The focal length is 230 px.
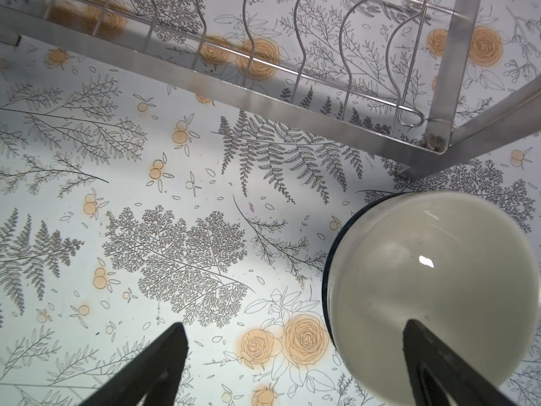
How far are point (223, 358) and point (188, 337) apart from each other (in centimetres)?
3.3

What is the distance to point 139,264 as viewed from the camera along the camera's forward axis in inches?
8.06

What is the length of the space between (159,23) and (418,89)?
25.0cm

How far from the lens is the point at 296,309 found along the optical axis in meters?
0.19

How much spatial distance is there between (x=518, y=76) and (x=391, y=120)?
133 millimetres

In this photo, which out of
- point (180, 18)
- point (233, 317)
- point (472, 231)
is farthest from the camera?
point (180, 18)

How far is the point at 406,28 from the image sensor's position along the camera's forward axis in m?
0.21

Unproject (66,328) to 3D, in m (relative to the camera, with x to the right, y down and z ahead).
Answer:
(-0.167, 0.096, 0.205)

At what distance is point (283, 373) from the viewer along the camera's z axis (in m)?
0.19

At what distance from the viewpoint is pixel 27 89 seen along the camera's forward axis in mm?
228

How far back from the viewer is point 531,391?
168 millimetres

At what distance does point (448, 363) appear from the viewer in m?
0.07

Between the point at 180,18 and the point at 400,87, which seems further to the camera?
the point at 180,18

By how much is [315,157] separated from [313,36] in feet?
0.36

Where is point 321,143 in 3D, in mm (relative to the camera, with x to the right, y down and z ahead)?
(48, -50, 202)

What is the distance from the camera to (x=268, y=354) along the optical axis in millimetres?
189

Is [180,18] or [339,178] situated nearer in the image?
[339,178]

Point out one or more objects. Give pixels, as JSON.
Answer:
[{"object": "dish rack", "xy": [246, 95]}, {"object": "cream bowl", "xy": [422, 274]}]
